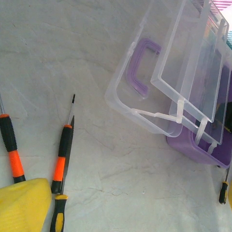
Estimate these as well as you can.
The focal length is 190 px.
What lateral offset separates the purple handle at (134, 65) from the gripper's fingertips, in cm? Left: 0.7 centimeters
